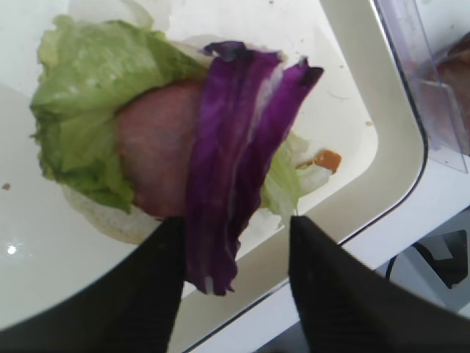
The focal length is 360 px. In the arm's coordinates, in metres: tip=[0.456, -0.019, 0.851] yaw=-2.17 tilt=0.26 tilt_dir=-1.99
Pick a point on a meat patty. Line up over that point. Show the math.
Meat patty: at (157, 124)
Going straight down, the gripper lands at: (229, 224)
Gap right in the image ~ -0.022 m
Gap up in the image ~ 0.034 m
Image right, in the arm's axes = (cos(yaw), sin(yaw)) = (cos(-2.17), sin(-2.17)) = (-0.564, -0.826)
Image up, in the arm's axes = (-sin(yaw), cos(yaw)) = (0.826, -0.564)
Move = gap right * image right + gap up * image up = -0.022 * (-0.564, -0.826) + 0.034 * (0.826, -0.564) = (0.040, -0.001) m
Target = tip + move = (0.456, -0.019) + (0.040, -0.001) = (0.496, -0.020) m
Distance to move = sqrt(0.040**2 + (-0.001)**2) = 0.040 m
Lined up to begin with (within 0.02 m)? 0.040 >= 0.02, so no
